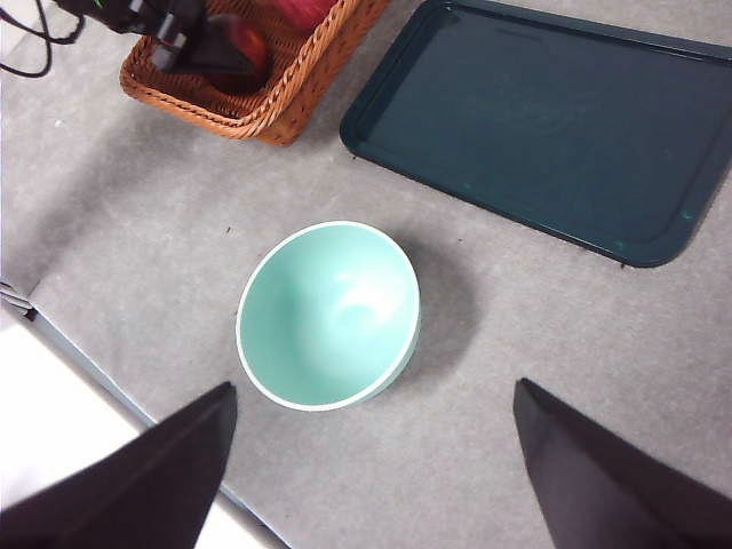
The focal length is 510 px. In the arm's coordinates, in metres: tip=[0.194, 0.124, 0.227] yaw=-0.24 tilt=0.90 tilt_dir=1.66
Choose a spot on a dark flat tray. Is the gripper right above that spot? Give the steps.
Dark flat tray: pixel (550, 126)
Spot straight below the gripper: (506, 478)
Error right in the image ≈ 0.056 m
Error up in the image ≈ 0.229 m
Image right, in the arm's axes = (cos(yaw), sin(yaw)) = (cos(-0.24), sin(-0.24)) = (0.971, -0.238)
Image up, in the arm's axes = (-sin(yaw), cos(yaw)) = (0.238, 0.971)
Move = error right × image right + error up × image up = 0.056 × (0.971, -0.238) + 0.229 × (0.238, 0.971) = (0.109, 0.209) m
Target = tip + move = (0.194, 0.124) + (0.109, 0.209) = (0.303, 0.333) m
Length of the move = √(0.109² + 0.209²) = 0.236 m
Lined up (within 0.02 m)? 0.236 ≥ 0.02, so no
